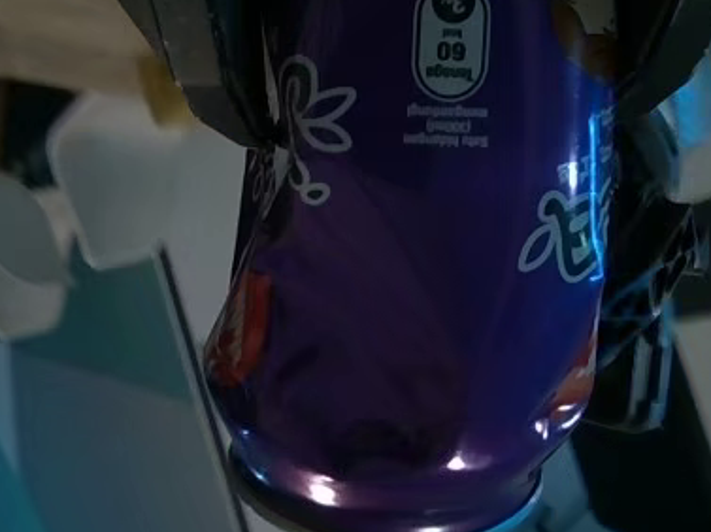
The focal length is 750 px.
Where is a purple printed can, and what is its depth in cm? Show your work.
Position in the image: (398, 353)
Opposite edges: (286, 141), (610, 163)
Apparent size = √((610 − 286)² + (163 − 141)²) = 325 px
Real size ≈ 3.7 cm
Depth = focal length × real size ÷ apparent size = 750 × 3.7 ÷ 325 = 8.5 cm
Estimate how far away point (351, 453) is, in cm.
8.4
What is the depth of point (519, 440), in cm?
8.7
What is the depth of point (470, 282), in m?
0.077
